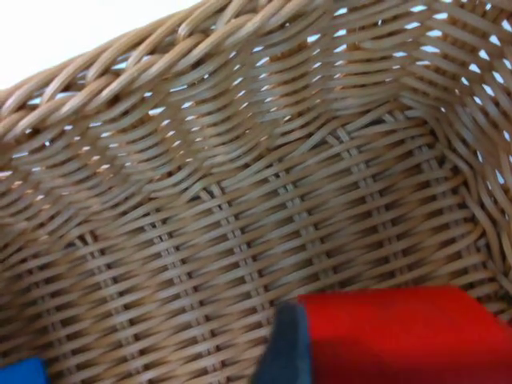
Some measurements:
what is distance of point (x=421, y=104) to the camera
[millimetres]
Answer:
Estimated at 163 millimetres.
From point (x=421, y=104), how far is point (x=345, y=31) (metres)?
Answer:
Close to 0.044 metres.
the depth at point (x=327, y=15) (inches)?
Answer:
4.9 inches or so.
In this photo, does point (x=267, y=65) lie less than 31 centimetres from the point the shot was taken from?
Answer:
Yes
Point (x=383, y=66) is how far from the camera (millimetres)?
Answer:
Depth: 148 millimetres.
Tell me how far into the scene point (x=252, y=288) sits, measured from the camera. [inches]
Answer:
It's 6.5 inches away.
